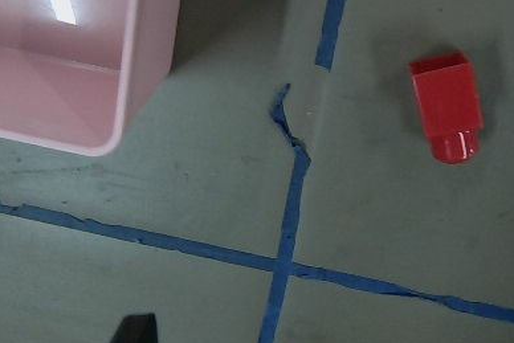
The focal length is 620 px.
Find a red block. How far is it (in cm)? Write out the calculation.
Pixel: (445, 84)
Endpoints: (422, 115), (478, 103)
Apparent span = sqrt((478 - 422)^2 + (115 - 103)^2) = 57 px
Actual span: about 3.0 cm
Depth = focal length * actual span / apparent span = 620 * 3.0 / 57 = 32.6 cm
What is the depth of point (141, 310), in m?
0.417
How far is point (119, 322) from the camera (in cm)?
42.1
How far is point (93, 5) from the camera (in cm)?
35.9
